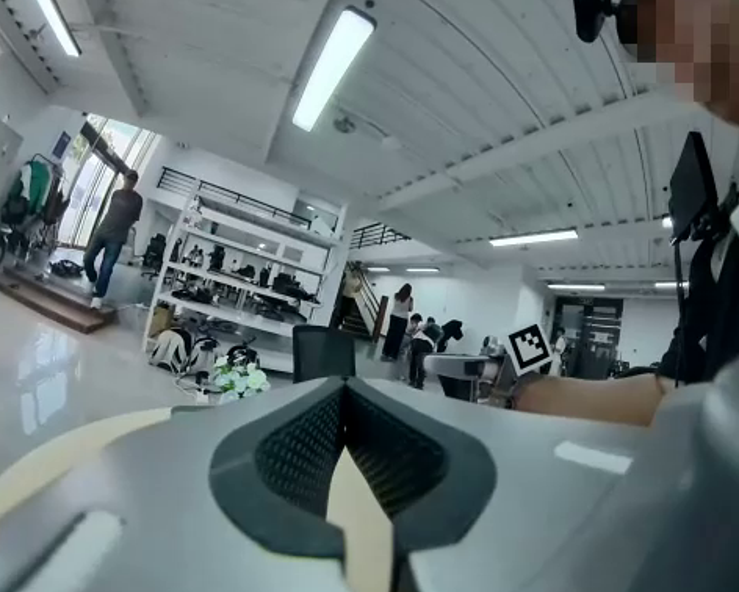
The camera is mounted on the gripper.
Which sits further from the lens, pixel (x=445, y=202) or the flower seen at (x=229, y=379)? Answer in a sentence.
Of the flower seen at (x=229, y=379) and pixel (x=445, y=202), the one farther from the camera is pixel (x=445, y=202).
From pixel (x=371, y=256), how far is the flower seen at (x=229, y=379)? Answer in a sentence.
The distance of pixel (x=371, y=256) from the flower seen at (x=229, y=379) is about 5.08m.
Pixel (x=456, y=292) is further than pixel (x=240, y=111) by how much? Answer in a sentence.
The front-to-back separation from pixel (x=240, y=111) back to pixel (x=456, y=292) is 3.20m.
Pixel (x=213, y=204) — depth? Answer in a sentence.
Seen from the camera, pixel (x=213, y=204) lies at a depth of 2.32m.
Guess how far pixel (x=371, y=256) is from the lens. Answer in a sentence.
The camera sees pixel (x=371, y=256) at a depth of 5.45m.
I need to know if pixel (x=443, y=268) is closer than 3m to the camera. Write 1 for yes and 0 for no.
0
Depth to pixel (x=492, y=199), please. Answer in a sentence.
Seen from the camera, pixel (x=492, y=199) lies at a depth of 2.84m.
